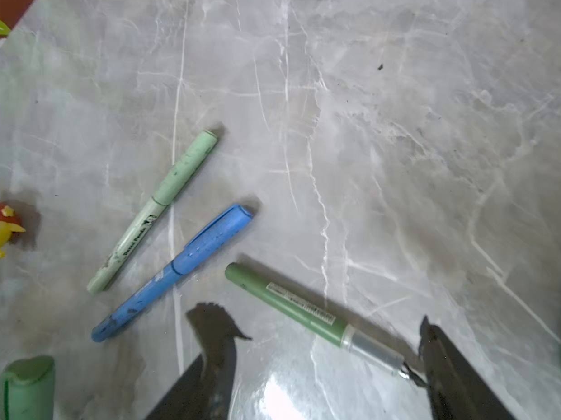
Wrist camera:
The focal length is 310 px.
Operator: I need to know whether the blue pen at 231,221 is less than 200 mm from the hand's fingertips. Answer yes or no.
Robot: yes
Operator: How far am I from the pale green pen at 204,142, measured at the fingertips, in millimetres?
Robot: 158 mm
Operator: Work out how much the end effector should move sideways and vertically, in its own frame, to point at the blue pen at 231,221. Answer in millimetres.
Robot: left: 56 mm / down: 24 mm
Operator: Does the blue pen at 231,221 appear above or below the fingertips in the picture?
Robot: above
